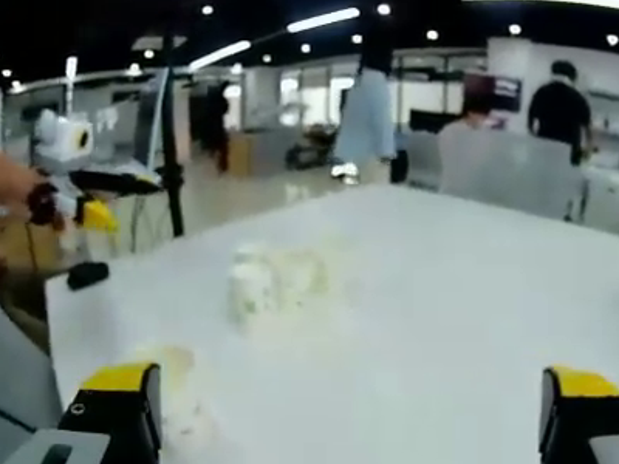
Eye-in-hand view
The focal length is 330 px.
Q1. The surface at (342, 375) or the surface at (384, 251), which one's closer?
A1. The surface at (342, 375).

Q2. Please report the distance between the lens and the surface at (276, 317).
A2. 0.4 m.

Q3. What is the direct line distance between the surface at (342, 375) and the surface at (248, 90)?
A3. 5.6 m.

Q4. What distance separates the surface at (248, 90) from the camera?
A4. 5.2 m.

